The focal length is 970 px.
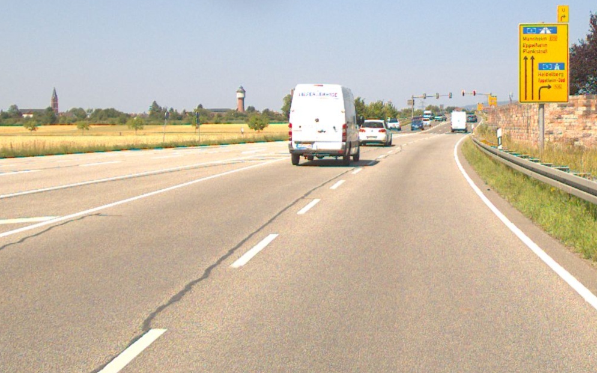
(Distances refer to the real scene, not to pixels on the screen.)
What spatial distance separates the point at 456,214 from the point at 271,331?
9305 mm

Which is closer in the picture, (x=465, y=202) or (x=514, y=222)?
(x=514, y=222)

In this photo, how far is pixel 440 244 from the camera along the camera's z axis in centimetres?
1236

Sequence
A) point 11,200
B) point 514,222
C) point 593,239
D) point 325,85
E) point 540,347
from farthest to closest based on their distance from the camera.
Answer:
point 325,85 → point 11,200 → point 514,222 → point 593,239 → point 540,347

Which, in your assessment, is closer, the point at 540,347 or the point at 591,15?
the point at 540,347

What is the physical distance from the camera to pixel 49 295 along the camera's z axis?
8785mm

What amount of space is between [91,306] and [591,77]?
40.7 m

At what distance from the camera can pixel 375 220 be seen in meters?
15.4

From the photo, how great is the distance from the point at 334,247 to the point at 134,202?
714 cm

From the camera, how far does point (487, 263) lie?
1059cm

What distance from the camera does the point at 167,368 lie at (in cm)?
628

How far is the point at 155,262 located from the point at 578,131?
3163cm

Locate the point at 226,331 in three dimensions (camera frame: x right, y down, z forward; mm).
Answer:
(-526, 1021, 7378)

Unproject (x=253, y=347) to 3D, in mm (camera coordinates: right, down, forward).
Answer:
(-298, 1040, 6744)

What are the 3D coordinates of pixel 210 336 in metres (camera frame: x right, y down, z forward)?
(-0.61, 1.01, 7.09)

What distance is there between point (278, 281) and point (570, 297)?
2.81 metres

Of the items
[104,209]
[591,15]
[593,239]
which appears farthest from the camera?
[591,15]

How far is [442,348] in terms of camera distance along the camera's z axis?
6.71 m

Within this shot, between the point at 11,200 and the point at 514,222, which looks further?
the point at 11,200

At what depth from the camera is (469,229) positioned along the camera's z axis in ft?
45.9

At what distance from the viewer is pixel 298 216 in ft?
52.2

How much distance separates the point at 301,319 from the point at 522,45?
30365 millimetres

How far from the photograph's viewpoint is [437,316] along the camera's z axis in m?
7.74
